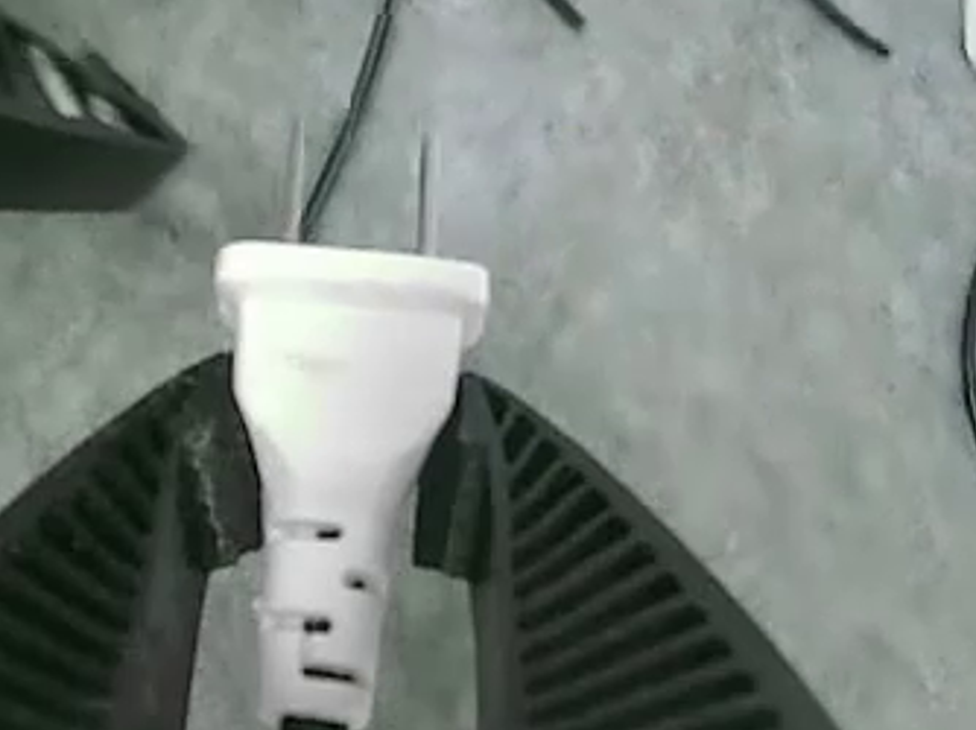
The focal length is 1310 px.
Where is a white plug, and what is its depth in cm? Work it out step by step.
Position in the image: (343, 348)
Edge pixels: (308, 718), (355, 250)
Size in the image = √((355 − 308)² + (718 − 250)²) = 470 px
Physical size ≈ 4.1 cm
Depth = focal length × physical size / size in the image = 1310 × 4.1 / 470 = 11.4 cm
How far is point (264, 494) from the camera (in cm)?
11.4
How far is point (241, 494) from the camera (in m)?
0.113
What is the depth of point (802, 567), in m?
0.329
